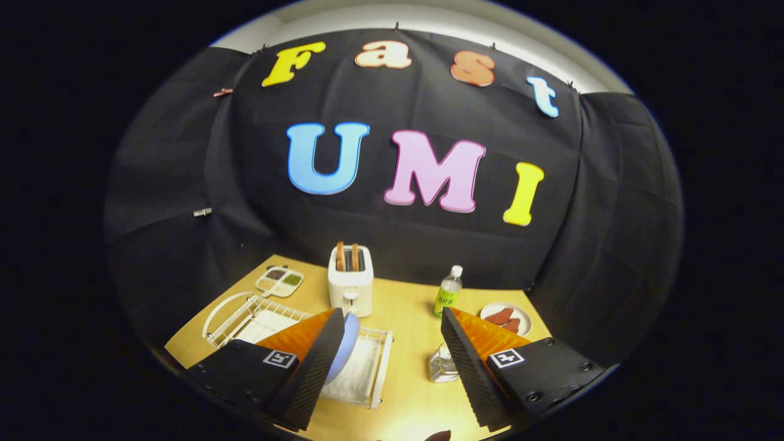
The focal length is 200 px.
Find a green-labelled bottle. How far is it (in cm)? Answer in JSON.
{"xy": [448, 291], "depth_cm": 50.0}
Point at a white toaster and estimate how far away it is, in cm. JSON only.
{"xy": [350, 280], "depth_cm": 46.5}
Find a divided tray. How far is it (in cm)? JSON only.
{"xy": [279, 281], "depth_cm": 59.0}
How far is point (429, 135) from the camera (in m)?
0.642
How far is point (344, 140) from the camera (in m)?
0.642
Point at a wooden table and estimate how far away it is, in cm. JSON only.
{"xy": [404, 318], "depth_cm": 53.8}
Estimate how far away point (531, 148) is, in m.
0.651
